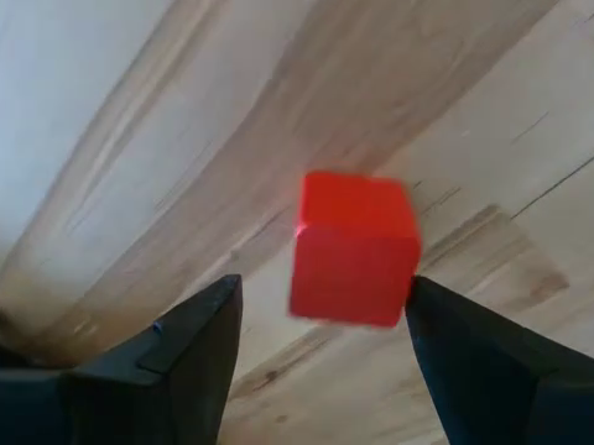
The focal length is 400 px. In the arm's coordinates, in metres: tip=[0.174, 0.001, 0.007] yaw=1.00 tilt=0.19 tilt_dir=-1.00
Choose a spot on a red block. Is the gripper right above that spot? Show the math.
Red block: pixel (359, 242)
Where the gripper would land: (331, 296)
Error right in the picture ~ 0.005 m
Error up in the picture ~ 0.023 m
Picture right, in the arm's axes = (cos(yaw), sin(yaw)) = (cos(1.00), sin(1.00)) = (0.540, 0.841)
Picture up, in the arm's axes = (-sin(yaw), cos(yaw)) = (-0.841, 0.540)
Move = error right * picture right + error up * picture up = 0.005 * (0.540, 0.841) + 0.023 * (-0.841, 0.540) = (-0.017, 0.017) m
Target = tip + move = (0.174, 0.001) + (-0.017, 0.017) = (0.157, 0.018) m
Length of the move = sqrt((-0.017)**2 + 0.017**2) = 0.024 m
Lined up (within 0.02 m)? 0.024 >= 0.02, so no
